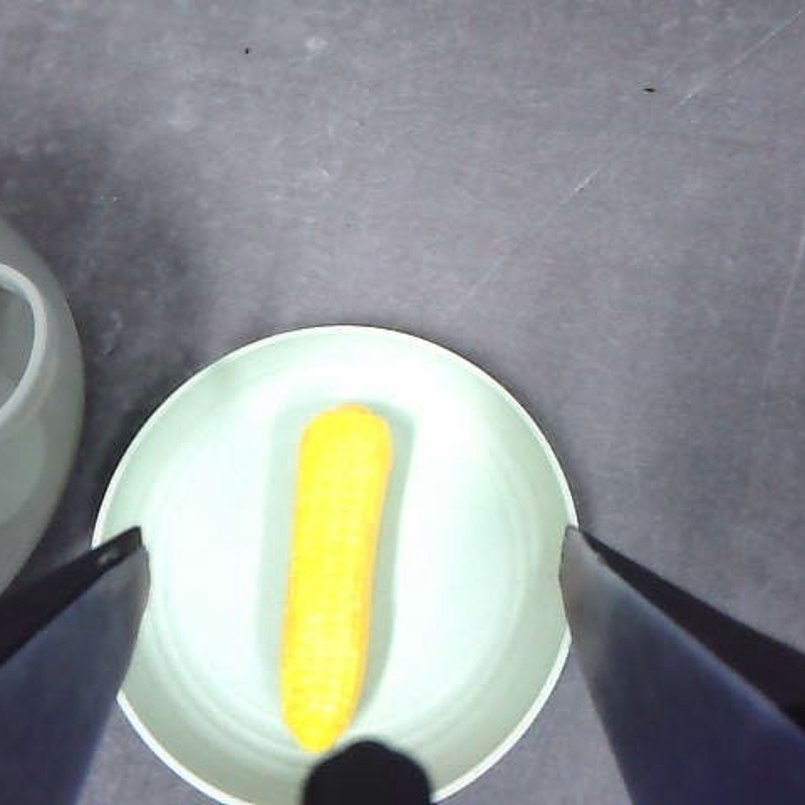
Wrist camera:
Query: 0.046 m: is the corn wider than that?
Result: No.
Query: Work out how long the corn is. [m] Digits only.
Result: 0.136
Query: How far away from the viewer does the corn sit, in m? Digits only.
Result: 0.309
